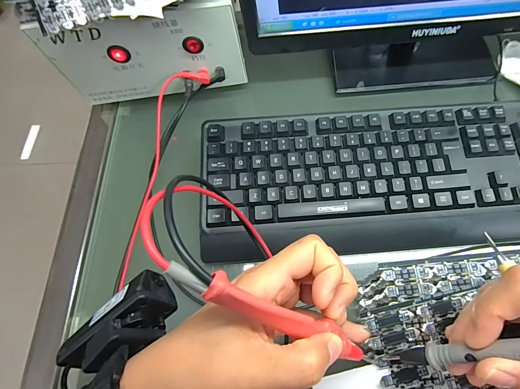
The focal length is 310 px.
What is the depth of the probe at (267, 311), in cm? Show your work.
Endpoints: (164, 271), (370, 359)
Real size ≈ 12.0 cm
Size in the image = √((370 − 164)² + (359 − 271)²) = 224 px
Distance = focal length × real size / size in the image = 310 × 12.0 / 224 = 16.6 cm
